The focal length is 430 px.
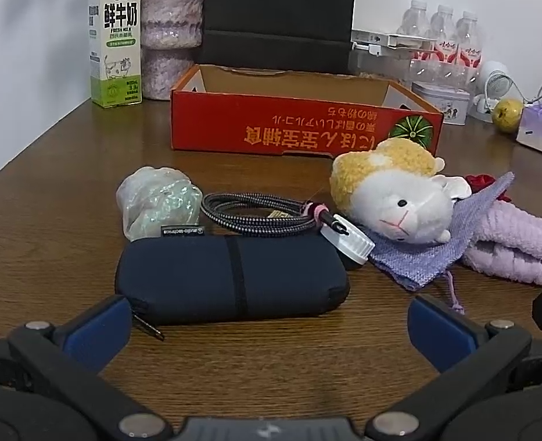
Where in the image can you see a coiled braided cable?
(267, 213)

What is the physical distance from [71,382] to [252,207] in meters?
0.302

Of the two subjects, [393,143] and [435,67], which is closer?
[393,143]

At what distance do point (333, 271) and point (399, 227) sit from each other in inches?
2.51

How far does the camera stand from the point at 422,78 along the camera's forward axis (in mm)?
793

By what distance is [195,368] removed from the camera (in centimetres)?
21.7

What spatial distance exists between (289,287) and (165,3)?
0.580m

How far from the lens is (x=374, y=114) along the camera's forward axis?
0.484 m

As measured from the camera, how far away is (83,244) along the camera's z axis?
310 millimetres

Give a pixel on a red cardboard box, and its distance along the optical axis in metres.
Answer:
[302, 124], 0.488 metres

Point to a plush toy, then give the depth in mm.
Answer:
(395,197), 304 mm

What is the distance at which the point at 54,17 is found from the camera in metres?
0.731

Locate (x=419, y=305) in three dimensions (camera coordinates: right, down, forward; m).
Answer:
(0.047, 0.027, 0.132)

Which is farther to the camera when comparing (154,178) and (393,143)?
(393,143)

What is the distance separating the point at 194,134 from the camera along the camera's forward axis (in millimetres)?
490

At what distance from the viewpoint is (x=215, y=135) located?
492 millimetres

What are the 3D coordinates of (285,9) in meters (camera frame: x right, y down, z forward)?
(0.025, -0.354, 0.670)

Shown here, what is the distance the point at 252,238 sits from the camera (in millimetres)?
281

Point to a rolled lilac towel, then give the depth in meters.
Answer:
[520,244], 0.292 meters

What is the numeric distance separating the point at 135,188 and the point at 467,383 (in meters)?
0.265

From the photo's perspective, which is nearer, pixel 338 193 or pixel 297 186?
pixel 338 193

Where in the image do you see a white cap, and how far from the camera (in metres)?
[351, 242], 0.295 metres

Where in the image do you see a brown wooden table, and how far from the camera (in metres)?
(11,223), 0.324 metres
